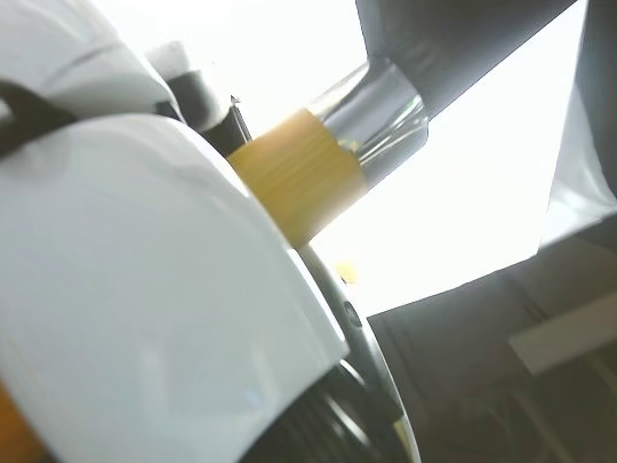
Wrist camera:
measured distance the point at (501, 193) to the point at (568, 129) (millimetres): 126
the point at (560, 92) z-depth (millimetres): 494
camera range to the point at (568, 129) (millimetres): 541
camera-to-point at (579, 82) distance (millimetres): 503
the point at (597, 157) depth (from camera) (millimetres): 576
